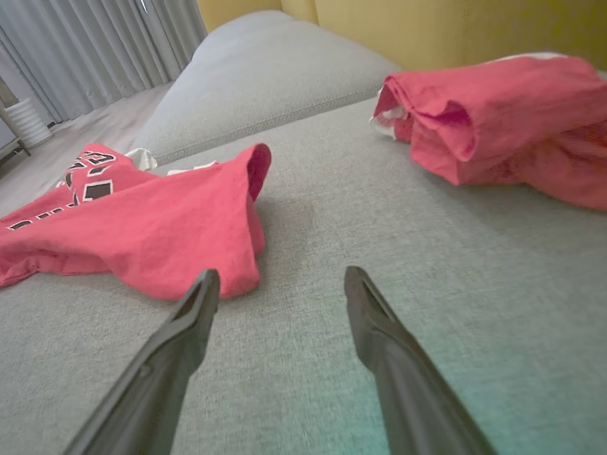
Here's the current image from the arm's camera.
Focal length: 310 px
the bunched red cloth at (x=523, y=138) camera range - 14.3cm.
